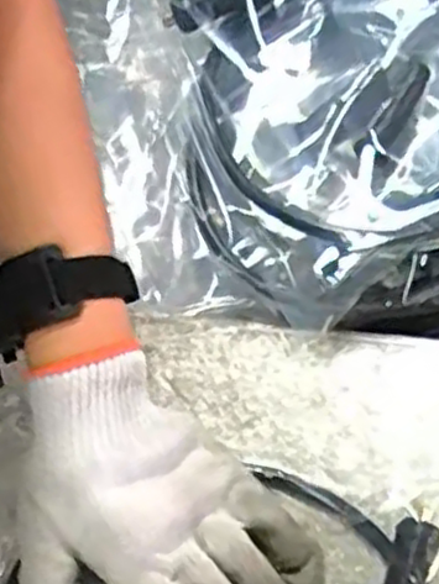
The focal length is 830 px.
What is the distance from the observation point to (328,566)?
43.5 centimetres

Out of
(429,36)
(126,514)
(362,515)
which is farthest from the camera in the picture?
(429,36)

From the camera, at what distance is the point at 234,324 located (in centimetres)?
49.5

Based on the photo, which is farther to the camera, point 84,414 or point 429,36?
point 429,36

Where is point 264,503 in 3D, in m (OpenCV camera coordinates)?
(0.023, 0.109, 0.421)

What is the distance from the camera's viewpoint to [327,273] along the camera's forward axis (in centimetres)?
45.9

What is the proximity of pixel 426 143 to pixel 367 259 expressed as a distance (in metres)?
0.094

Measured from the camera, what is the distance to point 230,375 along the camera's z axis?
0.480 m

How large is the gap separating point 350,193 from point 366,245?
37mm

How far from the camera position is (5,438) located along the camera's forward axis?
46.7cm

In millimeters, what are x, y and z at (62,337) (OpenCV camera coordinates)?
(-74, 22, 399)

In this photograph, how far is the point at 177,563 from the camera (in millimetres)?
396

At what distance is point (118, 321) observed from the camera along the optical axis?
41.9cm

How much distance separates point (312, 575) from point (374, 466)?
0.234ft

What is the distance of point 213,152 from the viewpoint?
50.4 cm

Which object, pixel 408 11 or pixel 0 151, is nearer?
pixel 0 151

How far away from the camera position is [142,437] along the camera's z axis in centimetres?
40.4

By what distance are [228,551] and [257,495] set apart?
0.033 meters

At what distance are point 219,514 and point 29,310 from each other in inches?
5.45

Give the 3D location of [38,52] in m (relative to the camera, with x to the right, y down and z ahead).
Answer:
(-0.083, -0.110, 0.405)

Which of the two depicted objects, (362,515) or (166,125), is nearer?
(362,515)

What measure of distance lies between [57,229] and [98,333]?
53 millimetres

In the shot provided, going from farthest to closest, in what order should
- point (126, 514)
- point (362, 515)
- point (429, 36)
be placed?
point (429, 36) > point (362, 515) > point (126, 514)
